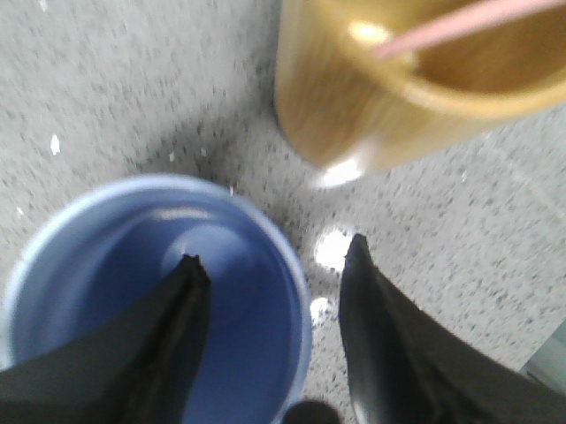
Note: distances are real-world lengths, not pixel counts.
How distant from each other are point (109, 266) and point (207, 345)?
2.40 inches

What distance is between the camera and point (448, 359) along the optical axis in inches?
2.84

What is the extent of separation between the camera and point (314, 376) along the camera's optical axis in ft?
0.70

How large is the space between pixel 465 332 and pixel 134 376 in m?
0.19

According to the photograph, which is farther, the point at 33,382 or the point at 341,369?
the point at 341,369

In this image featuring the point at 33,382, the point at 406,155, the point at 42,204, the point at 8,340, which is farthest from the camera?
the point at 42,204

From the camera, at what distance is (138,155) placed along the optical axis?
216 mm

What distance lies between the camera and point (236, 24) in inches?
8.72

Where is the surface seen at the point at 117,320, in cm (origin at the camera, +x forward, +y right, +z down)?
(8.1, -3.1, 2.4)

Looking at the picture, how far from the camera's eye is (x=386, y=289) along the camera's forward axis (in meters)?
0.10

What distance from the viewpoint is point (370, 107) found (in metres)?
0.10

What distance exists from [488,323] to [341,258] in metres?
0.08

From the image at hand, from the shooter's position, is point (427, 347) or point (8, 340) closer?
point (427, 347)

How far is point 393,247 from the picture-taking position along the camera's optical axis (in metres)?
0.22

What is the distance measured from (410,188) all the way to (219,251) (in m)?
0.10

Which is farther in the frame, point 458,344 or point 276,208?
point 276,208

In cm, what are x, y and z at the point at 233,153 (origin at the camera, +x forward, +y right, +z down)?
(21.8, -2.6, -2.0)

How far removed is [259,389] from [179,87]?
0.485ft

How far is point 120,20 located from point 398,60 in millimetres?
139

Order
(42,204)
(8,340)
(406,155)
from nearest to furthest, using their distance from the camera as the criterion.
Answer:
(8,340), (406,155), (42,204)

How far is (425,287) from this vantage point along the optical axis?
0.717ft

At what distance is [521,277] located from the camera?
221mm

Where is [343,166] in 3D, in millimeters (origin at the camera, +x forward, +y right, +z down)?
(181, 25, -11)
